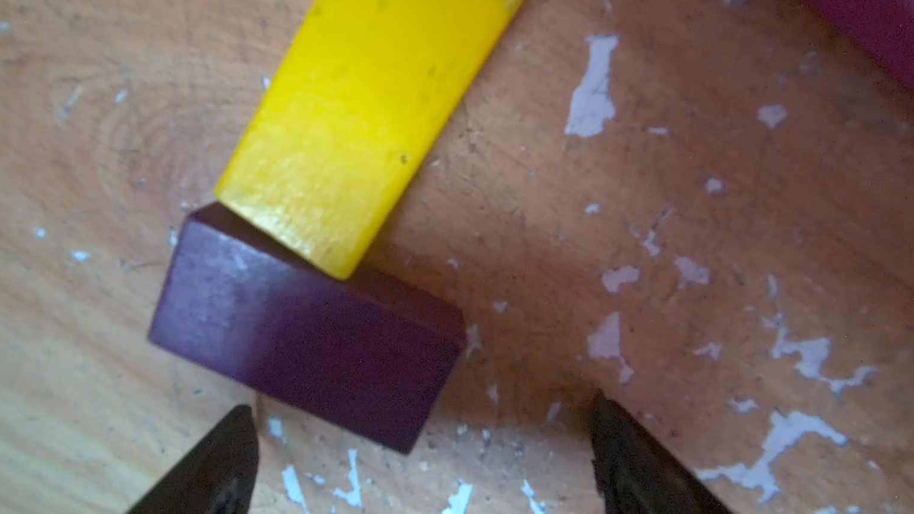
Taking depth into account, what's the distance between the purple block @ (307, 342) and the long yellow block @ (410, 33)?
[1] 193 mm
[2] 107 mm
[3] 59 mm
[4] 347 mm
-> 3
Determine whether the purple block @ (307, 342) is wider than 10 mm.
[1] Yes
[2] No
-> 1
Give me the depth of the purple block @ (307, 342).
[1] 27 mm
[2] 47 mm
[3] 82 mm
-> 3
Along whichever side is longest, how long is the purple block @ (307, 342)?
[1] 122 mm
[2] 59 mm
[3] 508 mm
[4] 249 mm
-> 2
